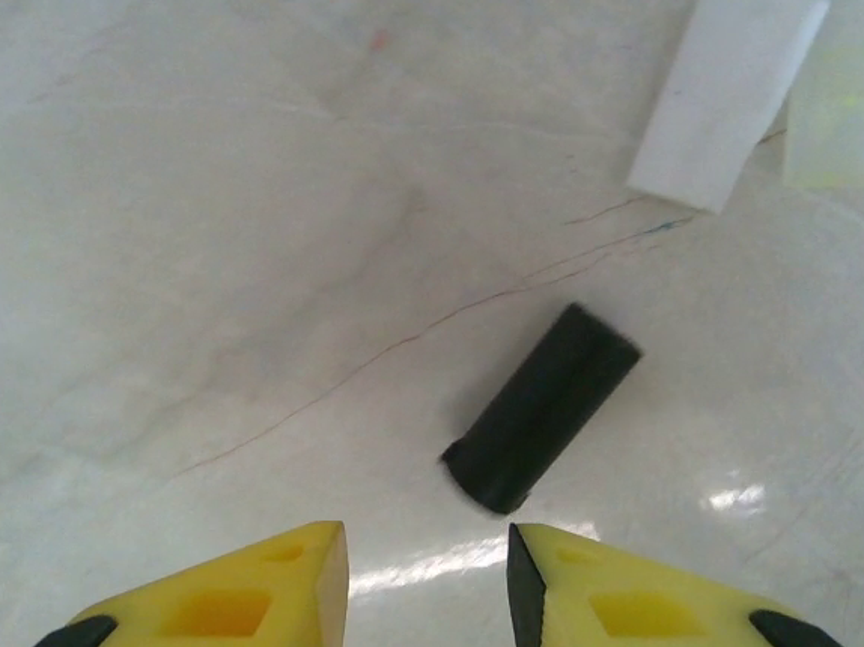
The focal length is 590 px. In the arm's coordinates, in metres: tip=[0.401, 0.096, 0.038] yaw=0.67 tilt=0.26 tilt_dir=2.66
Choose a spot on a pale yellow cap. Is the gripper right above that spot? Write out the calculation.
Pale yellow cap: at (848, 110)
Spot straight below the gripper: (441, 476)
Offset right in the image ≈ 0.066 m
Offset up in the image ≈ 0.067 m
Image right, in the arm's axes = (cos(yaw), sin(yaw)) = (cos(0.67), sin(0.67)) = (0.784, 0.621)
Image up, in the arm's axes = (-sin(yaw), cos(yaw)) = (-0.621, 0.784)
Move = offset right × image right + offset up × image up = 0.066 × (0.784, 0.621) + 0.067 × (-0.621, 0.784) = (0.010, 0.094) m
Target = tip + move = (0.401, 0.096) + (0.010, 0.094) = (0.411, 0.190) m
Length of the move = √(0.010² + 0.094²) = 0.095 m
Lined up (within 0.02 m)? 0.095 ≥ 0.02, so no
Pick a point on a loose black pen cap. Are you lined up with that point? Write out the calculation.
Loose black pen cap: at (545, 407)
Spot straight below the gripper: (441, 476)
Offset right in the image ≈ 0.019 m
Offset up in the image ≈ 0.019 m
Image right, in the arm's axes = (cos(yaw), sin(yaw)) = (cos(0.67), sin(0.67)) = (0.784, 0.621)
Image up, in the arm's axes = (-sin(yaw), cos(yaw)) = (-0.621, 0.784)
Move = offset right × image right + offset up × image up = 0.019 × (0.784, 0.621) + 0.019 × (-0.621, 0.784) = (0.003, 0.027) m
Target = tip + move = (0.401, 0.096) + (0.003, 0.027) = (0.404, 0.123) m
Length of the move = √(0.003² + 0.027²) = 0.027 m
Lined up (within 0.02 m)? 0.027 ≥ 0.02, so no
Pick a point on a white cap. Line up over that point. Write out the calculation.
White cap: at (727, 89)
Spot straight below the gripper: (441, 476)
Offset right in the image ≈ 0.042 m
Offset up in the image ≈ 0.069 m
Image right, in the arm's axes = (cos(yaw), sin(yaw)) = (cos(0.67), sin(0.67)) = (0.784, 0.621)
Image up, in the arm's axes = (-sin(yaw), cos(yaw)) = (-0.621, 0.784)
Move = offset right × image right + offset up × image up = 0.042 × (0.784, 0.621) + 0.069 × (-0.621, 0.784) = (-0.010, 0.080) m
Target = tip + move = (0.401, 0.096) + (-0.010, 0.080) = (0.391, 0.176) m
Length of the move = √((-0.010)² + 0.080²) = 0.081 m
Lined up before moving (within 0.02 m)? 0.081 ≥ 0.02, so no
